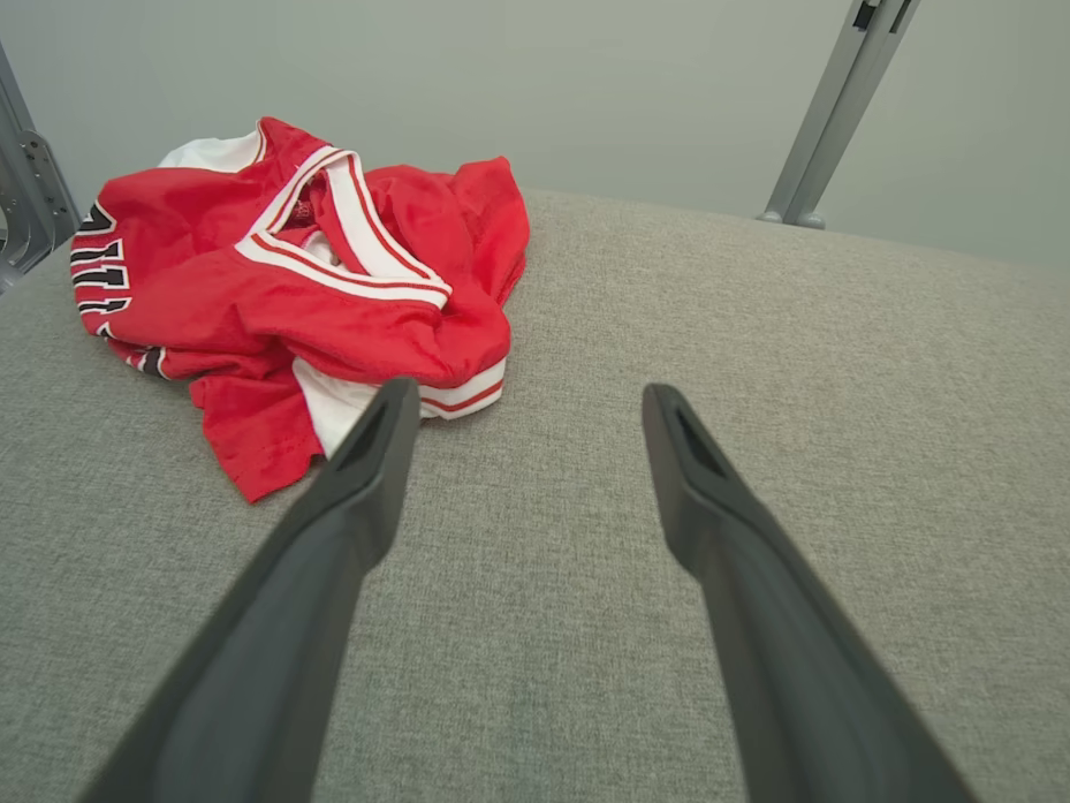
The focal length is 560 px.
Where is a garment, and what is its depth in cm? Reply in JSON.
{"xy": [296, 277], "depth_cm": 22.6}
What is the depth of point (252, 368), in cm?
21.3
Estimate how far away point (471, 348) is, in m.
0.225
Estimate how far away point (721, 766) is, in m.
0.162
